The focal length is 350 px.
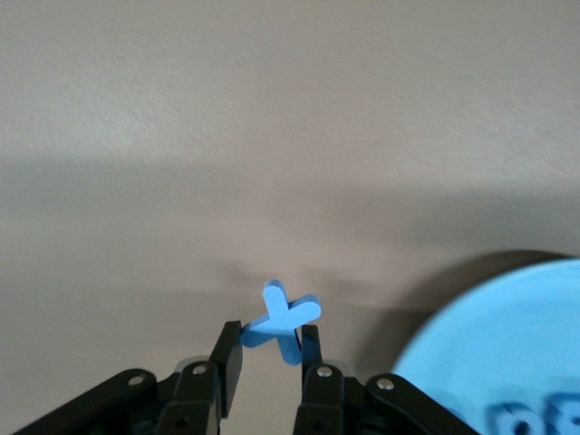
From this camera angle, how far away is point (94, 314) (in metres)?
0.203

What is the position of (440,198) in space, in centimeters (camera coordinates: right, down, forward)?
(7.9, -1.2, 18.7)

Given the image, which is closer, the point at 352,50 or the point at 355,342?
the point at 352,50

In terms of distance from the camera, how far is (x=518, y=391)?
19.6 cm

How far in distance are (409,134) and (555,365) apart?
0.152 m

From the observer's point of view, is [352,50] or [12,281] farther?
[12,281]

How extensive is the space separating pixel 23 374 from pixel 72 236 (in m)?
0.094

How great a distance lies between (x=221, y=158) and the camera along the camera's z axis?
0.615 feet

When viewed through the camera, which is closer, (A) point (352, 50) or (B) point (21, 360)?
(A) point (352, 50)

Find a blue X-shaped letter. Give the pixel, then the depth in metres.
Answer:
(283,317), 0.145 metres

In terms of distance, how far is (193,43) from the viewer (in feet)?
0.588

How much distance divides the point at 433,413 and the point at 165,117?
17.6 cm

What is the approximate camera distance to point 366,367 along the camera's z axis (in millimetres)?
202

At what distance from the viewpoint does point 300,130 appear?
0.184 m

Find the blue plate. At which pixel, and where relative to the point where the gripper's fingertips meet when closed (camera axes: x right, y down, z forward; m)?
[507,354], offset (0.129, 0.012, 0.029)

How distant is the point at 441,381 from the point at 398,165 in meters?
0.122

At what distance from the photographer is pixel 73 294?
20.2cm

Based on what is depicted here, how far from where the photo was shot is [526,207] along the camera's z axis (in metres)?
0.186

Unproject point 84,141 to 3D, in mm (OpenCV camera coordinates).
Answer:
(-113, -43, 188)
